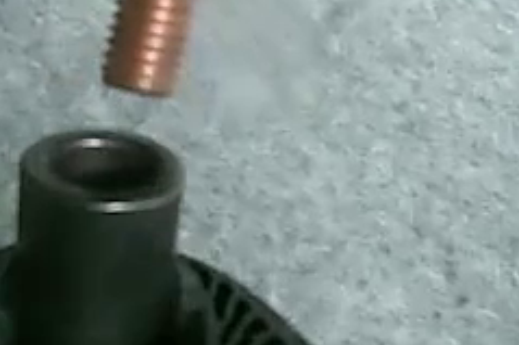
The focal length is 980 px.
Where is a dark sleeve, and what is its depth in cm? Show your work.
Pixel: (98, 291)
Opposite edges: (5, 275), (179, 311)
Size in pixels = sqrt((179 - 5)**2 + (311 - 275)**2) = 178 px
True size ~ 2.1 cm
Depth = focal length * true size / size in pixels = 980 * 2.1 / 178 = 11.6 cm
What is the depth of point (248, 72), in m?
0.27
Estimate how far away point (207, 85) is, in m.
0.27
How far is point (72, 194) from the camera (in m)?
0.10
